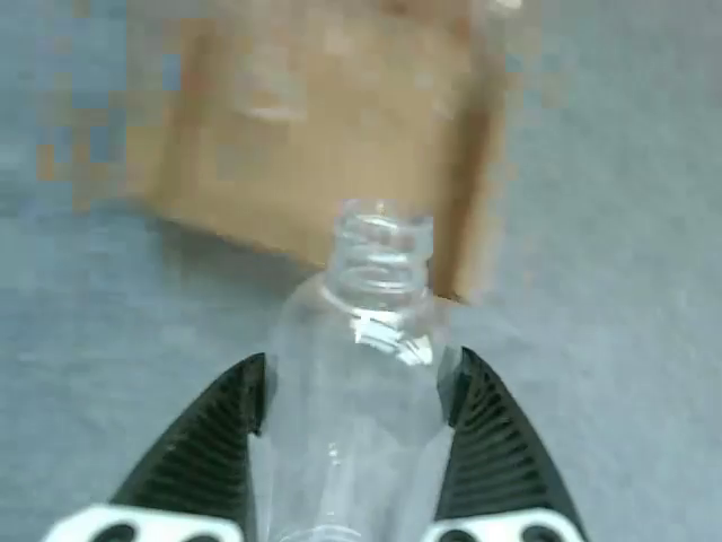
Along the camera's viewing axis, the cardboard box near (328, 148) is 26.3 cm out.
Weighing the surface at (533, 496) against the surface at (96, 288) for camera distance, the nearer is the surface at (533, 496).
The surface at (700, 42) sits 30.0 cm from the camera.
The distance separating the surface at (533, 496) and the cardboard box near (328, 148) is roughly 21.3 cm.
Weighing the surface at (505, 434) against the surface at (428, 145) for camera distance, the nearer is the surface at (505, 434).
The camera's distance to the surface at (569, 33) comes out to 28.8 cm.
